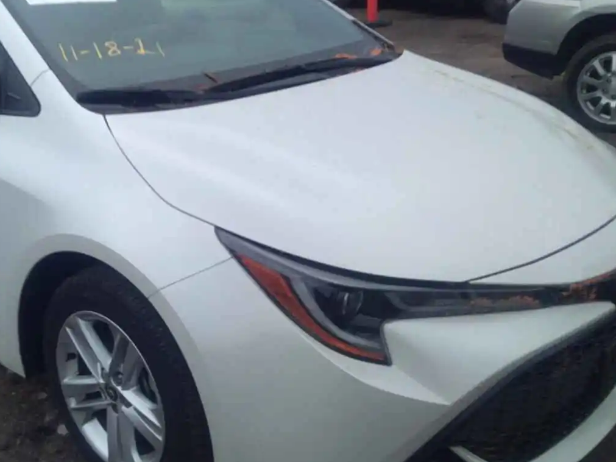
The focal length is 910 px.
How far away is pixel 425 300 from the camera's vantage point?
220 centimetres

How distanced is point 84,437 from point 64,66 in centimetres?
116

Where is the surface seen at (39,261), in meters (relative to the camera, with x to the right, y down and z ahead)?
(-0.79, 0.09, 2.63)

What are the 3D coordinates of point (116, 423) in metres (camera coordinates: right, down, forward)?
(-0.57, 0.57, 2.66)

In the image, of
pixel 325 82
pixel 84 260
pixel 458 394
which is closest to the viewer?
pixel 458 394

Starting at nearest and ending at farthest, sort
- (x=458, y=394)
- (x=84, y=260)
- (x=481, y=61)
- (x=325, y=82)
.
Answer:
(x=458, y=394) → (x=84, y=260) → (x=325, y=82) → (x=481, y=61)

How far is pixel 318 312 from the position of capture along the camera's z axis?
218 centimetres

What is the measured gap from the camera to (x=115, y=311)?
2451 millimetres

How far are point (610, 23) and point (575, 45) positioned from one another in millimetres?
284

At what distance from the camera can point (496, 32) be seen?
10.7m

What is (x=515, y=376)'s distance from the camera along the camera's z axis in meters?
2.21

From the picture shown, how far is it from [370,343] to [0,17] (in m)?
1.59

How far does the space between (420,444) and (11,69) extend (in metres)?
1.65

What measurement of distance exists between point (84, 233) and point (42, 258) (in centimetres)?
24

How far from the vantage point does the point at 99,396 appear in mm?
2717

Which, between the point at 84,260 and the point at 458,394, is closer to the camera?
the point at 458,394

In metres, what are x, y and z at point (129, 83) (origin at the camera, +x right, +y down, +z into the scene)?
(-0.55, -0.46, 2.80)

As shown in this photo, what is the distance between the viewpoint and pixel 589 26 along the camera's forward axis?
632 cm

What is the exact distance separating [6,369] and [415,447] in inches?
68.1

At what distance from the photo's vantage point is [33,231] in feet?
8.53

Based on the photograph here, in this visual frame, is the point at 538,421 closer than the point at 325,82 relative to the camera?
Yes

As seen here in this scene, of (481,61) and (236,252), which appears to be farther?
(481,61)

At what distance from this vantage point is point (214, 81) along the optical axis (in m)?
2.92
